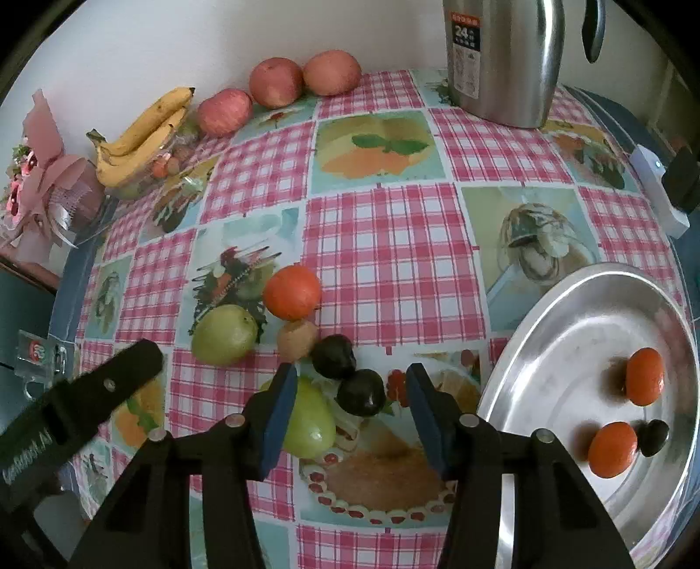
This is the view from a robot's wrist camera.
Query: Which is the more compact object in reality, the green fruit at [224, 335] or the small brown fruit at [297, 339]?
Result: small brown fruit
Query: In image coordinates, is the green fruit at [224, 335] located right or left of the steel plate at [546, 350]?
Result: left
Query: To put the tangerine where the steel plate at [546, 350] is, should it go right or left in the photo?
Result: right
